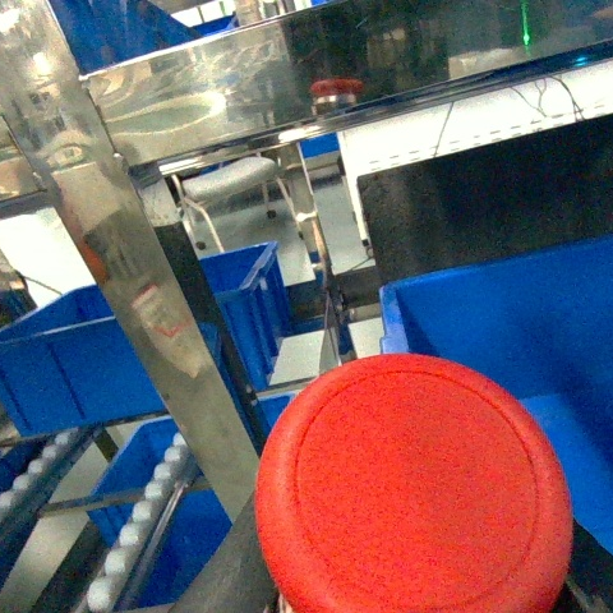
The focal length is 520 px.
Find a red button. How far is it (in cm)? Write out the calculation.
Location: (413, 492)
Edge pixels: (258, 484), (565, 484)
Span in the image = 565 - 258 = 307 px
Physical span ≈ 3.8 cm
Depth = focal length * physical span / span in the image = 520 * 3.8 / 307 = 6.4 cm
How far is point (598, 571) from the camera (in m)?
0.06
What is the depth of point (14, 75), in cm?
19.1
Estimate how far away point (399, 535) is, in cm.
6.1
